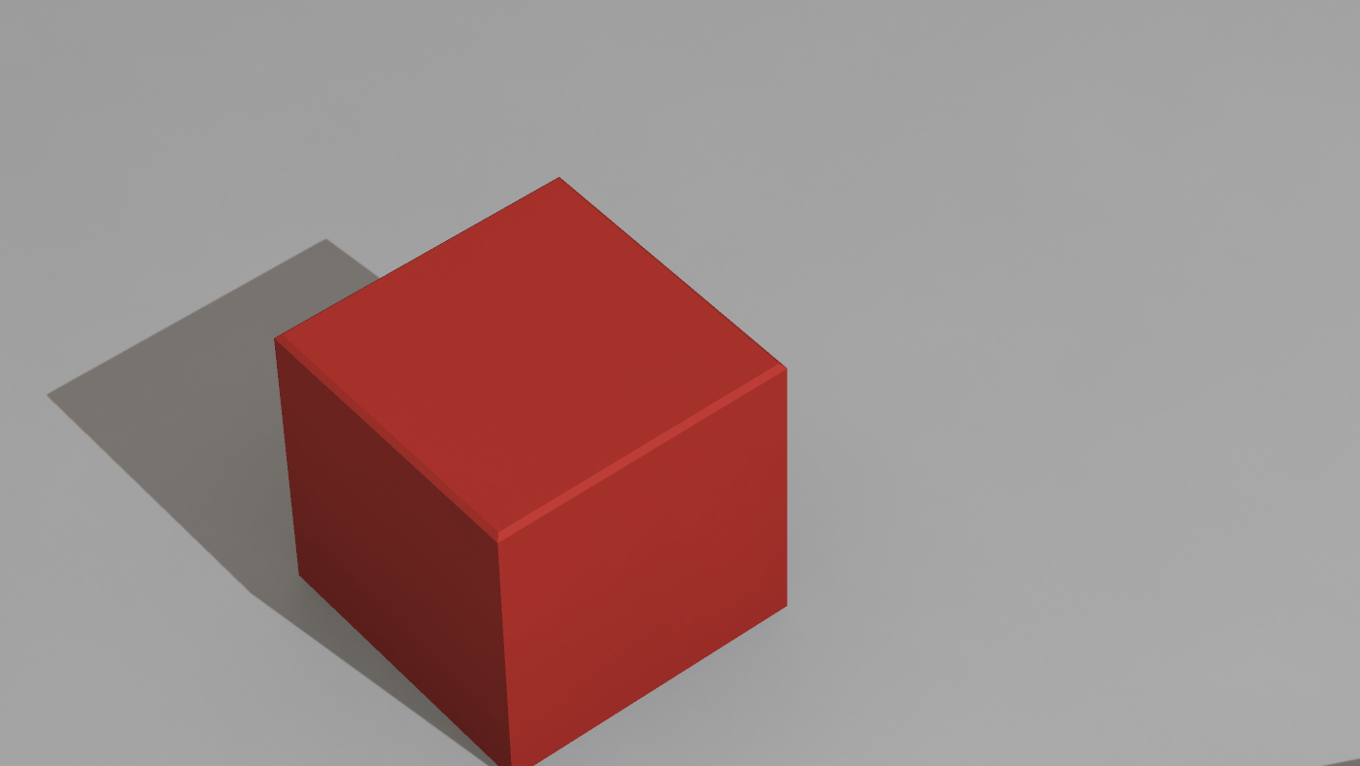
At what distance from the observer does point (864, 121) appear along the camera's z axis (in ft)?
2.62

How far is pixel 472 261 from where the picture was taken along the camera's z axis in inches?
27.69

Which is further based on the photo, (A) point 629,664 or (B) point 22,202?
(B) point 22,202

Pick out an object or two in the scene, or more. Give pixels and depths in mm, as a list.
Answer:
- cube (536, 472): 674 mm

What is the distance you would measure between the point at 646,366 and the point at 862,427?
7.1cm

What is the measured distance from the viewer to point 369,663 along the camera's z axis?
71.9 centimetres

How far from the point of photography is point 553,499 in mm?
670

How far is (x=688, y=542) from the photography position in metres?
0.70

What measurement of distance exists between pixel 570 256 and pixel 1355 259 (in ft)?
0.47

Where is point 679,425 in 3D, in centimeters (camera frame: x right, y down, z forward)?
(0.0, 0.6, 68.0)

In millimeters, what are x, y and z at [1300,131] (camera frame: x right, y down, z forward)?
(101, -41, 796)

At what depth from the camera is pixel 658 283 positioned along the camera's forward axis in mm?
700

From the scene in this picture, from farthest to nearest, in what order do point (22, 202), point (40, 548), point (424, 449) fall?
point (22, 202), point (40, 548), point (424, 449)

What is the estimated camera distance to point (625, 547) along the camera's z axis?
687 mm

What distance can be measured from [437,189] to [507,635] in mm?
129

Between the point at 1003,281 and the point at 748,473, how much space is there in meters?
0.09

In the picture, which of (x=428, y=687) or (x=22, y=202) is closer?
(x=428, y=687)

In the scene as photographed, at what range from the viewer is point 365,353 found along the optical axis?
0.69 metres
